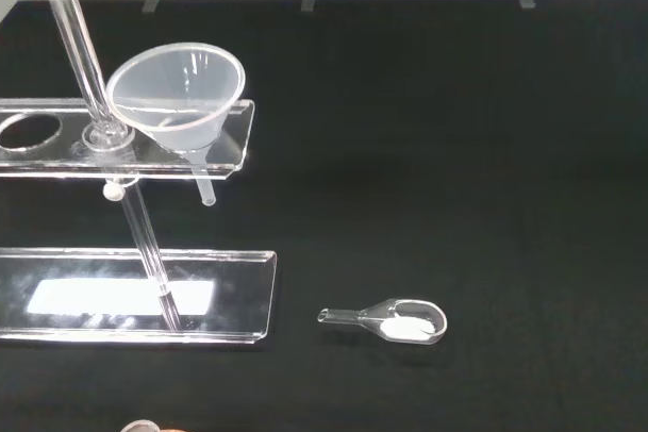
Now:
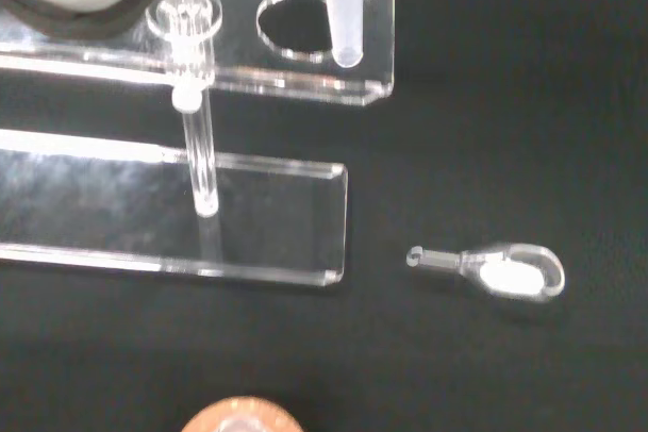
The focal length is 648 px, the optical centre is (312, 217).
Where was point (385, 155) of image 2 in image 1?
[310, 242]
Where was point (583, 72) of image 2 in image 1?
[478, 168]
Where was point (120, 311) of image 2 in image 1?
[88, 372]
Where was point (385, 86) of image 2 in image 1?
[239, 168]
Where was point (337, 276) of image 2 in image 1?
[262, 335]
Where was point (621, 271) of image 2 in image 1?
[503, 318]
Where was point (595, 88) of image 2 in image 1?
[487, 179]
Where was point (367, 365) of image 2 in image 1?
[282, 403]
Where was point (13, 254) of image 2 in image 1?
[11, 335]
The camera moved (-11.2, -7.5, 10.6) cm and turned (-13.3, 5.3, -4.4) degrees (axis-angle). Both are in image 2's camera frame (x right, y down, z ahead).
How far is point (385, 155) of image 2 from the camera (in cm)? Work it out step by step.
Same point in image 1: (310, 242)
Lens distortion: small
Without the rotation = (310, 242) rotated by (13.3, -5.3, 4.4) degrees = (253, 87)
Disparity in x = 253 - 385 = -132 px
Pixels from centre = 253 - 312 = -59 px
Depth = (focal length * move right - pixels from centre * move ahead) / disparity = (648 * (-11.2) - (-59) * 10.6) / (-132) = (-7257.6 - (-625.4)) / (-132) = -6632.2 / (-132) = 50.2 cm
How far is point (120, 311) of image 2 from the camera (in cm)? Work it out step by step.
Same point in image 1: (88, 372)
Lens distortion: small
Without the rotation = (88, 372) rotated by (13.3, -5.3, 4.4) degrees = (19, 202)
Disparity in y = 202 - 311 = -109 px
Pixels from centre = 202 - 217 = -15 px
Depth = (focal length * move down - pixels from centre * move ahead) / disparity = (648 * (-7.5) - (-15) * 10.6) / (-109) = (-4860 - (-159)) / (-109) = -4701 / (-109) = 43.1 cm
